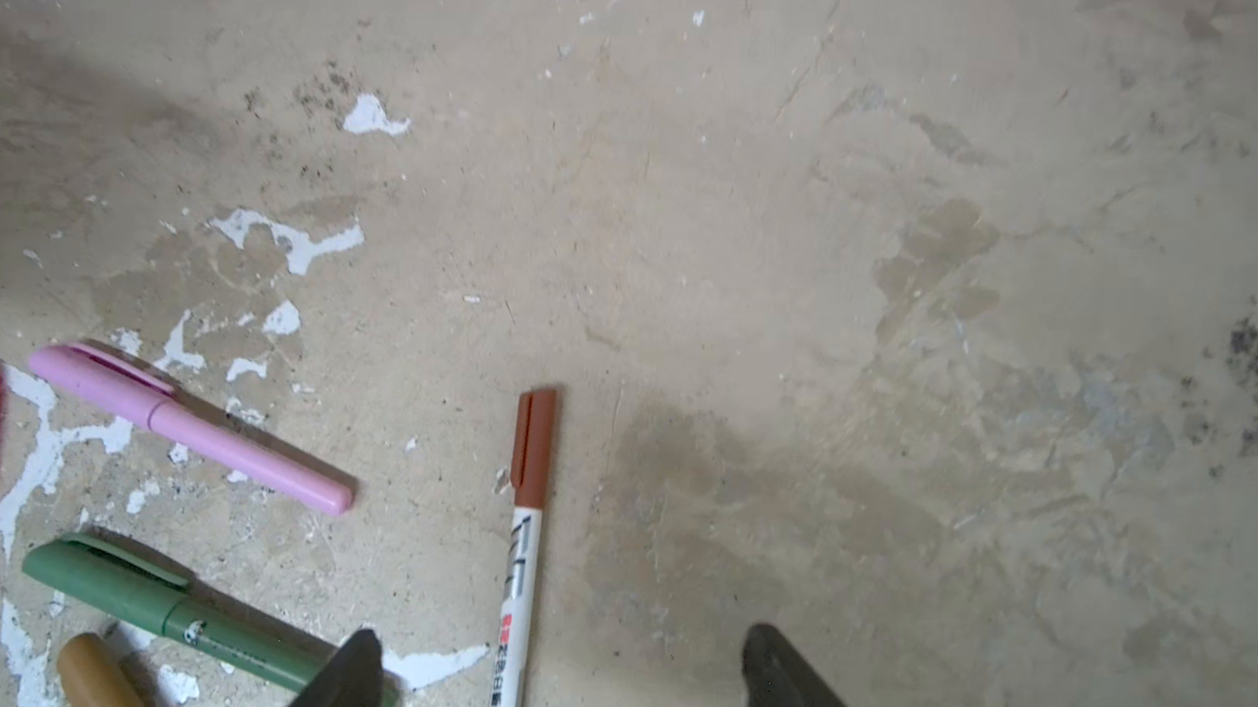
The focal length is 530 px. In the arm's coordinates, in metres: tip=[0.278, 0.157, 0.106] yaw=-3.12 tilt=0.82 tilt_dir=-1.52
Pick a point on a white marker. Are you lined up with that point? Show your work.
White marker: at (517, 624)
Going straight down, the gripper lands at: (569, 618)
Error right in the picture: about -0.017 m
Error up in the picture: about -0.001 m
Picture right, in the arm's axes = (cos(yaw), sin(yaw)) = (cos(-3.12), sin(-3.12)) = (-1.000, -0.022)
Picture up, in the arm's axes = (-sin(yaw), cos(yaw)) = (0.022, -1.000)
Move = error right * picture right + error up * picture up = -0.017 * (-1.000, -0.022) + (-0.001) * (0.022, -1.000) = (0.017, 0.001) m
New position = tip + move = (0.278, 0.157) + (0.017, 0.001) = (0.295, 0.158) m
Length of the move = sqrt(0.017^2 + 0.001^2) = 0.017 m
Lined up (within 0.02 m)? 0.017 < 0.02, so yes
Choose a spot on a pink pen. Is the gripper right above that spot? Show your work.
Pink pen: at (196, 427)
Going straight down, the gripper lands at: (569, 618)
Error right in the picture: about -0.138 m
Error up in the picture: about 0.060 m
Picture right, in the arm's axes = (cos(yaw), sin(yaw)) = (cos(-3.12), sin(-3.12)) = (-1.000, -0.022)
Picture up, in the arm's axes = (-sin(yaw), cos(yaw)) = (0.022, -1.000)
Move = error right * picture right + error up * picture up = -0.138 * (-1.000, -0.022) + 0.060 * (0.022, -1.000) = (0.139, -0.057) m
New position = tip + move = (0.278, 0.157) + (0.139, -0.057) = (0.417, 0.100) m
Length of the move = sqrt(0.139^2 + (-0.057)^2) = 0.150 m
Lined up (within 0.02 m)? 0.150 >= 0.02, so no
